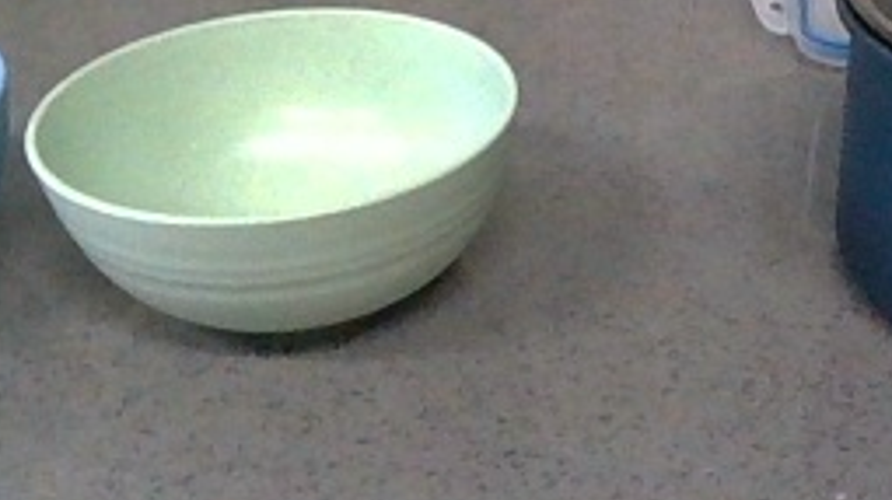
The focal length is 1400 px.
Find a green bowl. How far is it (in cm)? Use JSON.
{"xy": [274, 169], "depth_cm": 44.7}
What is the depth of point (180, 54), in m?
0.433
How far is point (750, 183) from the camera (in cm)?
46.8
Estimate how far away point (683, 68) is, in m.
0.549
